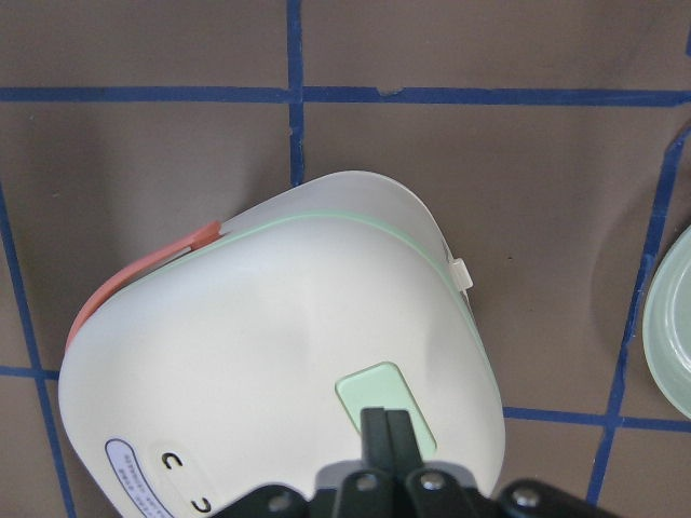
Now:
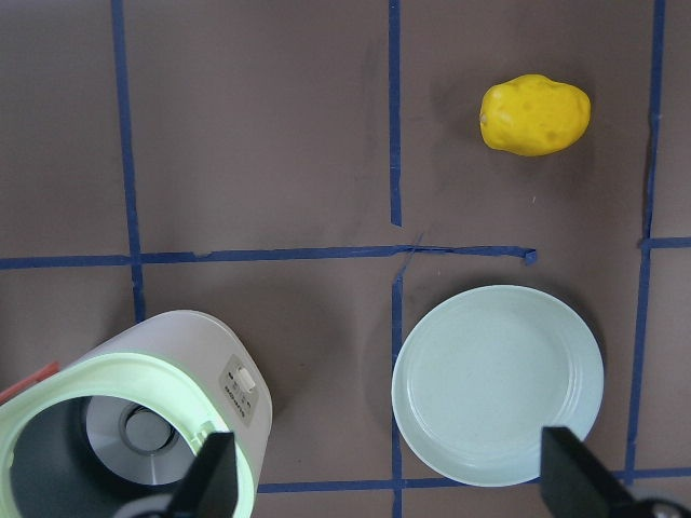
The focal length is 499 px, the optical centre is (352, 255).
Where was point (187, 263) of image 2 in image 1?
[366, 104]
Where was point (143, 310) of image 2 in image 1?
[301, 168]
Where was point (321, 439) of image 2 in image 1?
[519, 357]
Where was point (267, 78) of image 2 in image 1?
out of view
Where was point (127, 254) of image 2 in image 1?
[285, 86]
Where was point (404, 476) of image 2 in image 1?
[622, 413]
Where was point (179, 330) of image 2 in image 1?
[379, 191]
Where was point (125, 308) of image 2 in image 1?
[278, 163]
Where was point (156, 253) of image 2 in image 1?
[324, 86]
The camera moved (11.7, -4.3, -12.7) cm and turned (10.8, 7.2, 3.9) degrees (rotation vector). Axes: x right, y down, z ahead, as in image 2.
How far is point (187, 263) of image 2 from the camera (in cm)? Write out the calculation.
In image 1: (366, 104)
Lens distortion: small
Without the rotation = (366, 104) rotated by (-10.8, -7.2, -3.9) degrees = (297, 203)
Parallax in x = 297 - 187 = 110 px
Pixels from centre = 297 - 352 = -55 px
Depth = (focal length * move right - pixels from centre * move ahead) / parallax = (499 * 11.7 - (-55) * (-12.7)) / 110 = (5838.3 - 698.5) / 110 = 5139.8 / 110 = 46.7 cm
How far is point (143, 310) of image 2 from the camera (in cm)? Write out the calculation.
In image 1: (301, 168)
Lens distortion: small
Without the rotation = (301, 168) rotated by (-10.8, -7.2, -3.9) degrees = (235, 268)
Parallax in x = 235 - 143 = 92 px
Pixels from centre = 235 - 352 = -117 px
Depth = (focal length * move right - pixels from centre * move ahead) / parallax = (499 * 11.7 - (-117) * (-12.7)) / 92 = (5838.3 - 1485.9) / 92 = 4352.4 / 92 = 47.3 cm
